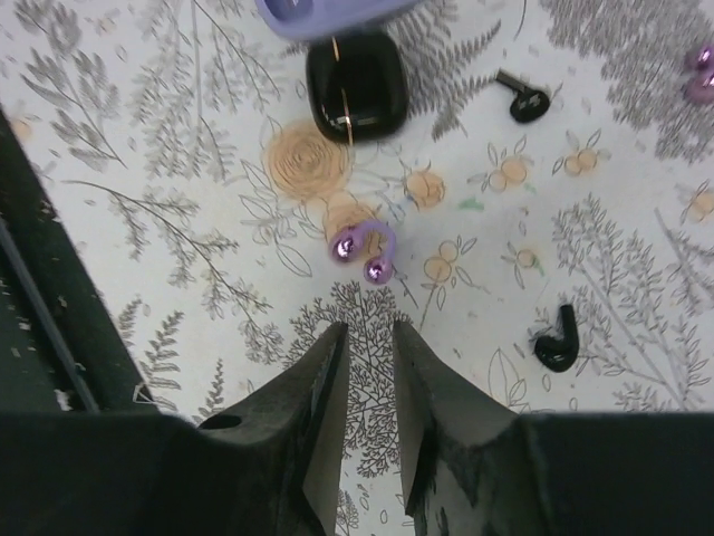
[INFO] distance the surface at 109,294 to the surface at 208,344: 5 cm
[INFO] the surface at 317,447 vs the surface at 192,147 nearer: the surface at 317,447
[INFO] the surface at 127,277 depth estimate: 22 cm
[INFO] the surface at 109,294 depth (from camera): 22 cm
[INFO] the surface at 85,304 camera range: 22 cm
